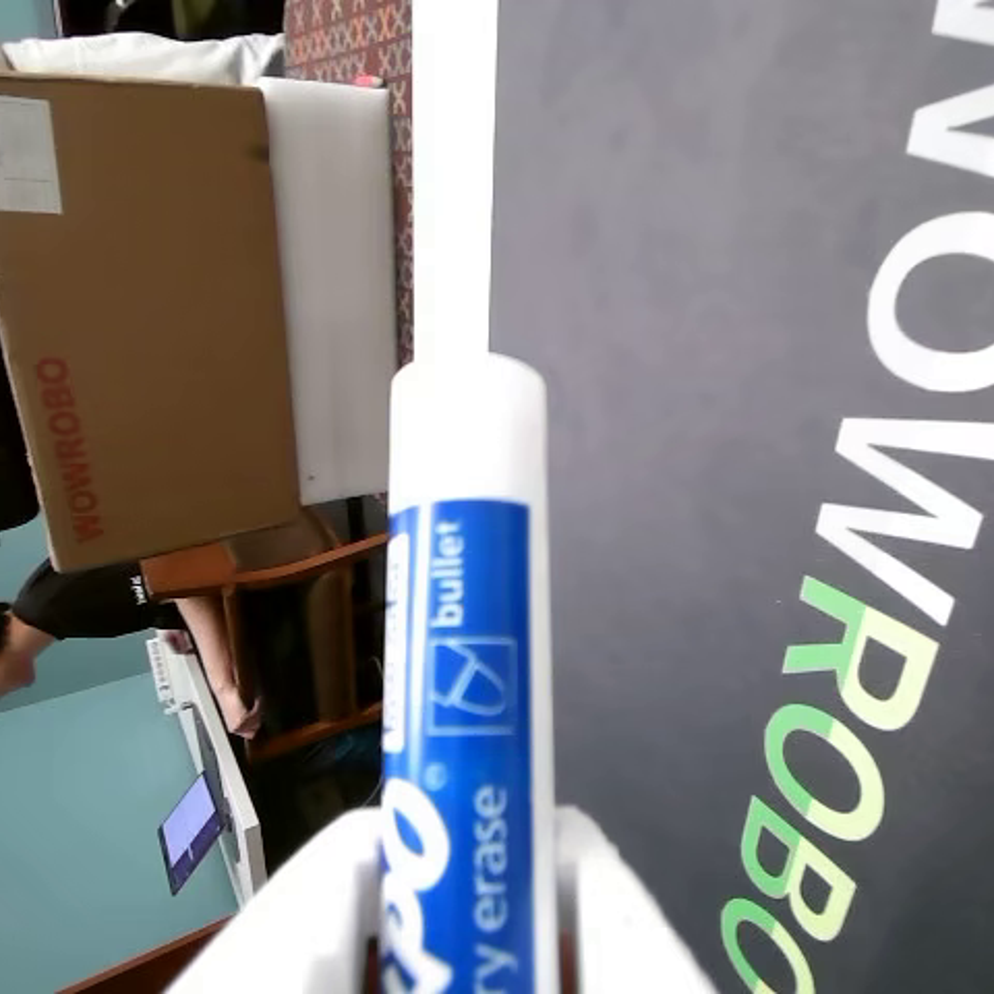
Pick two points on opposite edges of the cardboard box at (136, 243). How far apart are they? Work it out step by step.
True size ≈ 35.6 cm
Endpoints: (98, 79), (206, 539)
Size in the image = √((206 - 98)² + (539 - 79)²) = 473 px
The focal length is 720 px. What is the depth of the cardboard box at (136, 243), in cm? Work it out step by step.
Distance from the camera = focal length · true size / size in the image = 720 · 35.6 / 473 = 54.2 cm
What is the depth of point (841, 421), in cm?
18.3
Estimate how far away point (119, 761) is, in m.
2.10
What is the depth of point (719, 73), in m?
0.19
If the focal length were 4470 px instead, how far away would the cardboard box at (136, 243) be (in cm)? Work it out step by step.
Distance from the camera = focal length · true size / size in the image = 4470 · 35.6 / 473 = 336.4 cm
